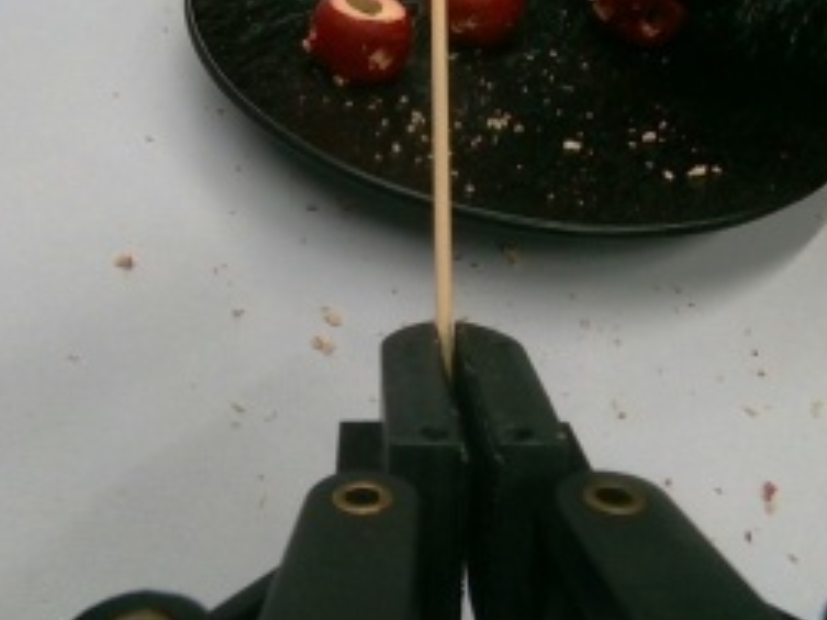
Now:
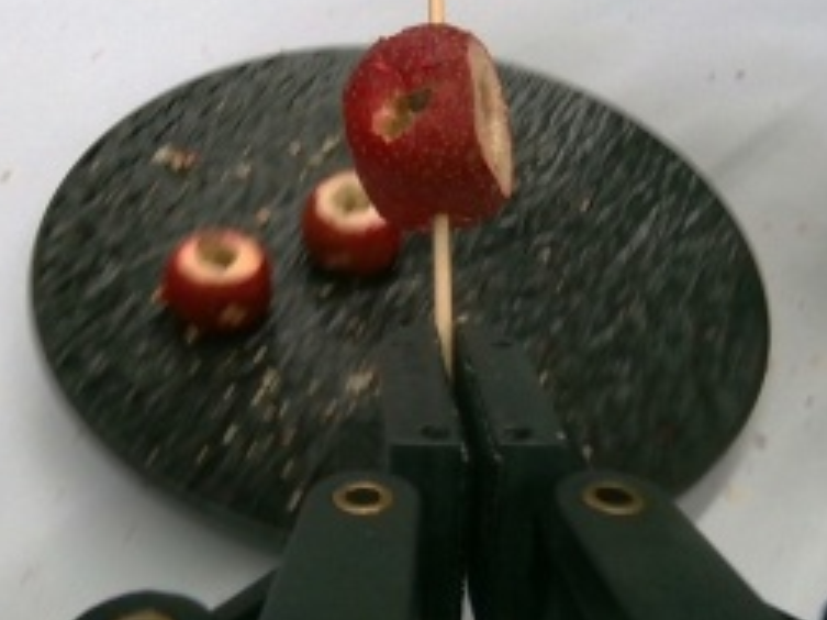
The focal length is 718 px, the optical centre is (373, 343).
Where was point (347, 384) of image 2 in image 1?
[487, 124]
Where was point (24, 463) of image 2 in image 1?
[193, 188]
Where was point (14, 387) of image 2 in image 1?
[170, 131]
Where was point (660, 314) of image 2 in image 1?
[764, 77]
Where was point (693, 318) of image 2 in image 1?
[796, 78]
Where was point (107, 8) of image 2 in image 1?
out of view
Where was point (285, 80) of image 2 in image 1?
out of view
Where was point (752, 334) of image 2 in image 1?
out of view
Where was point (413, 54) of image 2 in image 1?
out of view
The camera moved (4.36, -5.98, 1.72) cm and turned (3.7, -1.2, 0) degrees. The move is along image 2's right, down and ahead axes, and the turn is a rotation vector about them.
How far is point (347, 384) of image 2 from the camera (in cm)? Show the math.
Same point in image 1: (487, 124)
Lens distortion: small
Without the rotation = (487, 124) rotated by (-3.7, 1.2, 0) degrees = (500, 173)
Disparity in y = 173 − 384 = -211 px
Pixels from centre = 173 − 343 = -170 px
Depth = (focal length × move down − pixels from centre × move ahead) ÷ disparity = (718 × (-5.98) − (-170) × 1.72) ÷ (-211) = (-4293.64 − (-292.4)) ÷ (-211) = -4001.24 ÷ (-211) = 19.0 cm
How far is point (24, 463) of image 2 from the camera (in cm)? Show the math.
Same point in image 1: (193, 188)
Lens distortion: small
Without the rotation = (193, 188) rotated by (-3.7, 1.2, 0) degrees = (211, 237)
Disparity in y = 237 − 463 = -226 px
Pixels from centre = 237 − 343 = -106 px
Depth = (focal length × move down − pixels from centre × move ahead) ÷ disparity = (718 × (-5.98) − (-106) × 1.72) ÷ (-226) = (-4293.64 − (-182.32)) ÷ (-226) = -4111.32 ÷ (-226) = 18.2 cm
